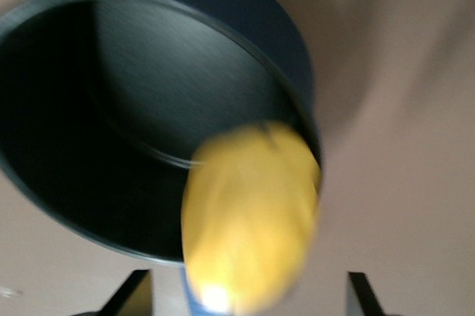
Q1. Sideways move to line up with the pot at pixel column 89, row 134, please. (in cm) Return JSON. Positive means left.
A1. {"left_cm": 11.4}

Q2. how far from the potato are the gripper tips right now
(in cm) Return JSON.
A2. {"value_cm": 2.8}

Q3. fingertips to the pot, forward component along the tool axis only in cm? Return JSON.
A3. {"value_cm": 9.9}

